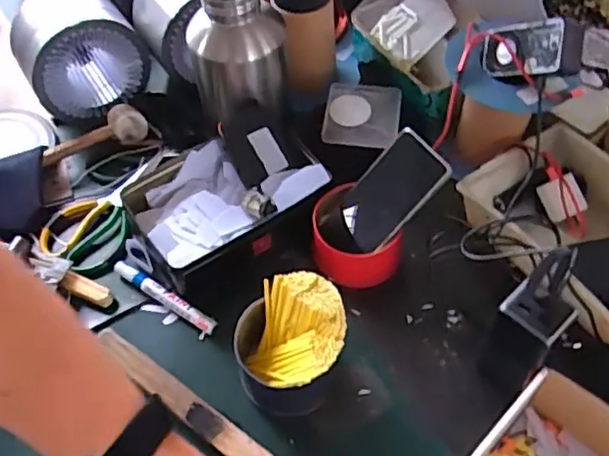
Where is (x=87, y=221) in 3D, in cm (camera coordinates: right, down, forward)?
(-27.0, -0.8, 76.1)

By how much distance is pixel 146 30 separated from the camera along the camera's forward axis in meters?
0.824

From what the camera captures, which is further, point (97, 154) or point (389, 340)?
point (97, 154)

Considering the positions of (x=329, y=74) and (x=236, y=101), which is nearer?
(x=236, y=101)

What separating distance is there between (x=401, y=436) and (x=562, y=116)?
449 mm

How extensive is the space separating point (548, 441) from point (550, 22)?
0.420 metres

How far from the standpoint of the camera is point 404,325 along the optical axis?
66.5 centimetres

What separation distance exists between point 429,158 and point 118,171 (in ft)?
1.327

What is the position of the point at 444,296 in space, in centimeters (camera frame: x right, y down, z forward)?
(15.5, 7.5, 67.7)

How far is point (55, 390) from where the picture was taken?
0.326m

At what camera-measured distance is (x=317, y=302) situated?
566mm

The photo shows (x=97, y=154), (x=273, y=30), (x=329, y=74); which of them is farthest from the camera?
(x=329, y=74)

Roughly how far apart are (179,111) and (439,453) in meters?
0.535

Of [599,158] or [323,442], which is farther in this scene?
[599,158]

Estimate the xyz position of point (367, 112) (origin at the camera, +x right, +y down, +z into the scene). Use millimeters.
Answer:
(82, -149, 795)

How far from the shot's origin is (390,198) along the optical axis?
26.34 inches

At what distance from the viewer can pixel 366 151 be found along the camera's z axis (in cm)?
76.2

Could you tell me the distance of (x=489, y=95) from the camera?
0.684 m

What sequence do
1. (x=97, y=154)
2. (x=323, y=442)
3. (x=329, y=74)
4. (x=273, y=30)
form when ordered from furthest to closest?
(x=329, y=74) → (x=97, y=154) → (x=273, y=30) → (x=323, y=442)

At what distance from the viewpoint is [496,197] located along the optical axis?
2.428ft

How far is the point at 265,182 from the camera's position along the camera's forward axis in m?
0.721

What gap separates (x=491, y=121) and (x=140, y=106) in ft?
1.529

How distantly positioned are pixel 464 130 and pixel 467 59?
0.111 m
